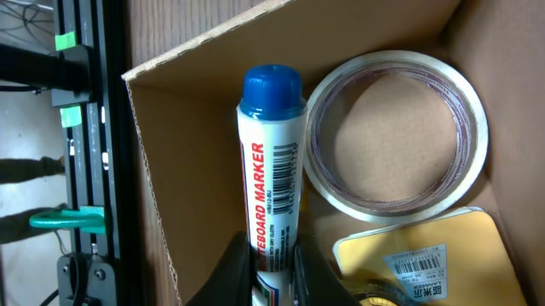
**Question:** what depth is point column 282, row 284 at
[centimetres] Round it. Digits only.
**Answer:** 8

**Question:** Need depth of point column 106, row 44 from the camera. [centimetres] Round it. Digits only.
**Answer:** 22

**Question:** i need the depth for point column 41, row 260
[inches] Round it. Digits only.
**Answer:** 51

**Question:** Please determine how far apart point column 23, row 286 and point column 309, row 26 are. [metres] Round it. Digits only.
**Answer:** 1.91

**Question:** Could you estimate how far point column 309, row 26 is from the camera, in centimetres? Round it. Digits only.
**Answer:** 10

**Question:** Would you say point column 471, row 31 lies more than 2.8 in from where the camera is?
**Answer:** yes

